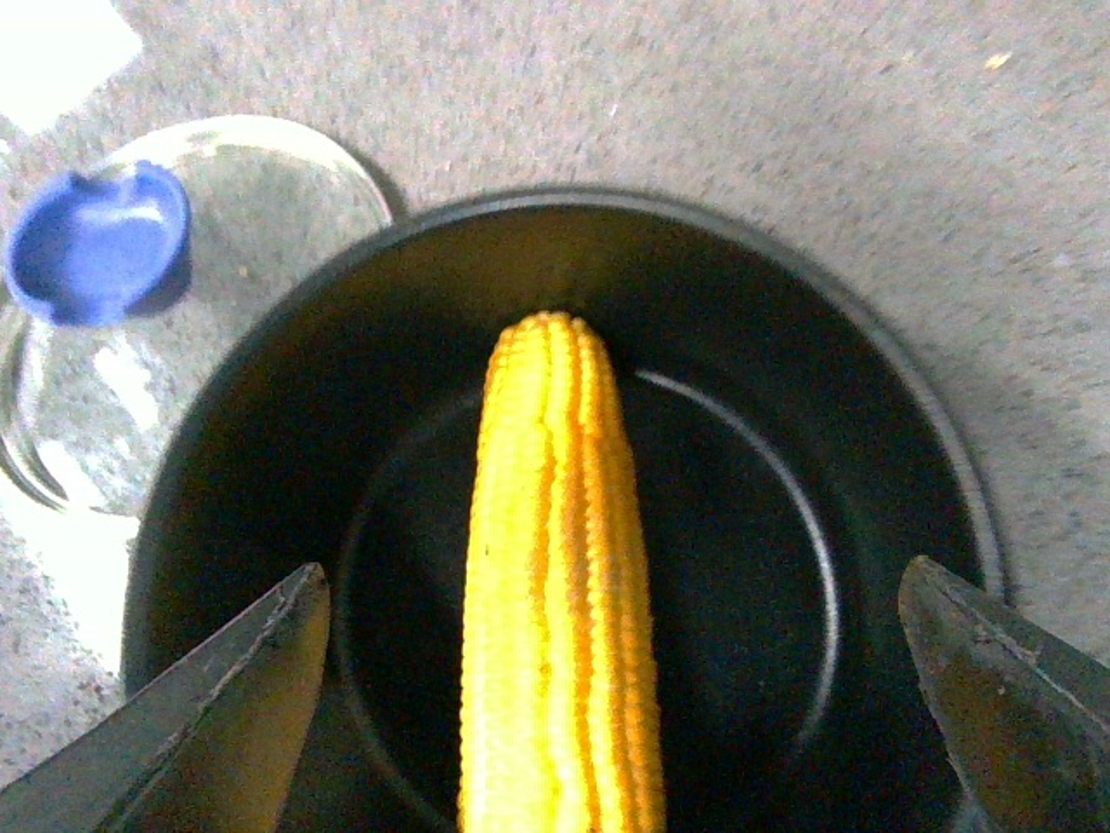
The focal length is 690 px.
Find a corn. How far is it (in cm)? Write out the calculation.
Location: (555, 575)
Endpoints: (465, 571), (647, 571)
Size in the image = 647 − 465 = 182 px
Physical size ≈ 4.6 cm
Depth = focal length × physical size / size in the image = 690 × 4.6 / 182 = 17.4 cm
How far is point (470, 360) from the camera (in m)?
0.21
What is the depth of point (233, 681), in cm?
7.4
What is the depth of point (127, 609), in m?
0.15
